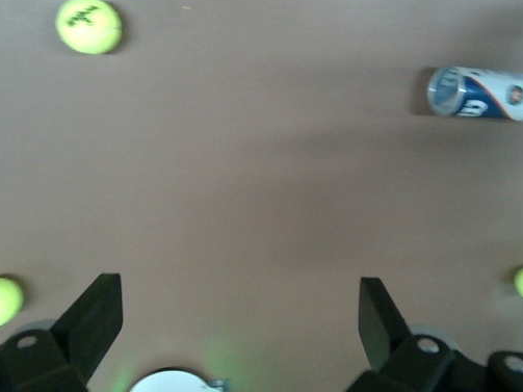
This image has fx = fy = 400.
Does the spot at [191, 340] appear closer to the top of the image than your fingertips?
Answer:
no
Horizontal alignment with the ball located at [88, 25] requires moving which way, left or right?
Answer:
left
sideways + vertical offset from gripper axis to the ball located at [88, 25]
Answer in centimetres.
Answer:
left 19.9; up 17.7
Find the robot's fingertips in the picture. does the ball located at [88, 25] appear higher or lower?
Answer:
higher
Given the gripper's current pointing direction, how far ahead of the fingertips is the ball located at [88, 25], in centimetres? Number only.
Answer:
32.4
